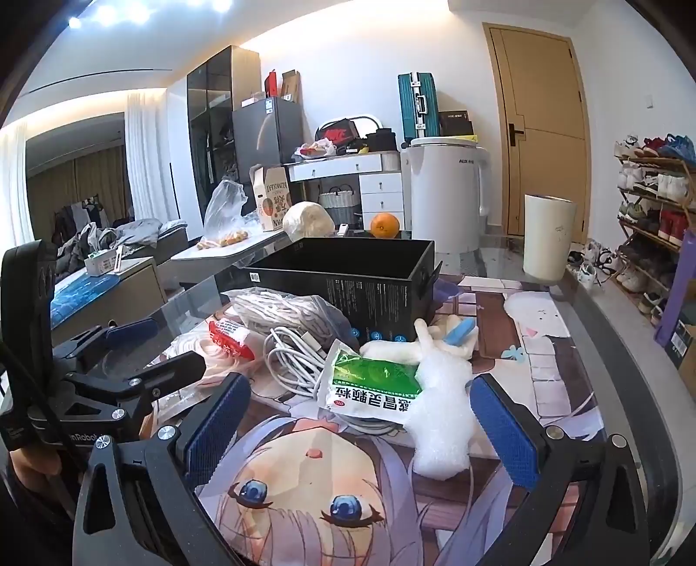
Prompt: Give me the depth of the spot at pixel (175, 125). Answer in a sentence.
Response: Seen from the camera, the spot at pixel (175, 125) lies at a depth of 214.5 cm.

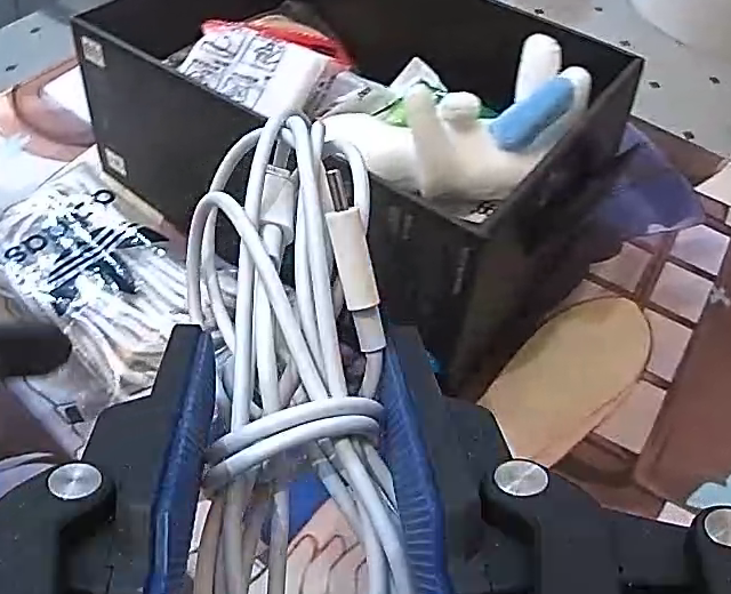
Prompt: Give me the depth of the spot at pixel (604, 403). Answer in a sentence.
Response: Seen from the camera, the spot at pixel (604, 403) lies at a depth of 22.0 cm.

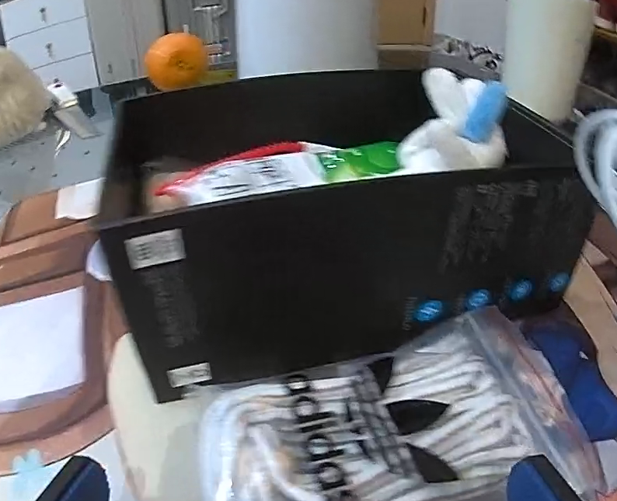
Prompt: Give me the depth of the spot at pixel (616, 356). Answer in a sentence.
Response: Seen from the camera, the spot at pixel (616, 356) lies at a depth of 17.0 cm.

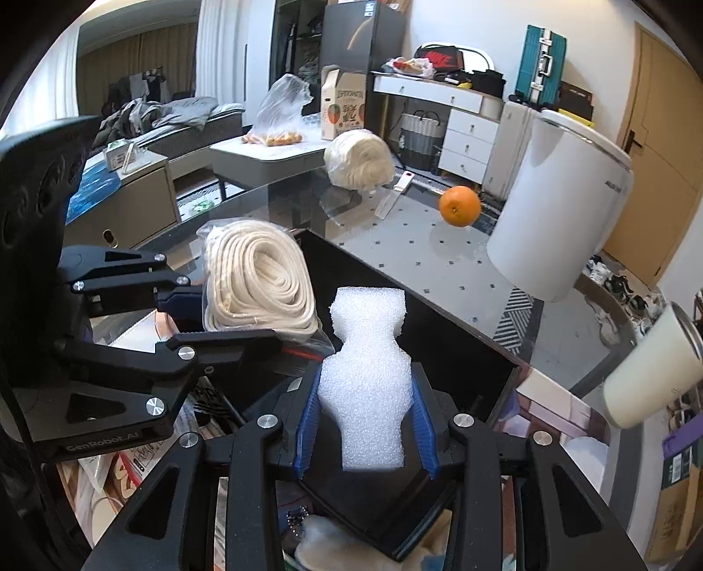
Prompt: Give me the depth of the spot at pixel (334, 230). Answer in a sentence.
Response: Seen from the camera, the spot at pixel (334, 230) lies at a depth of 33.6 cm.

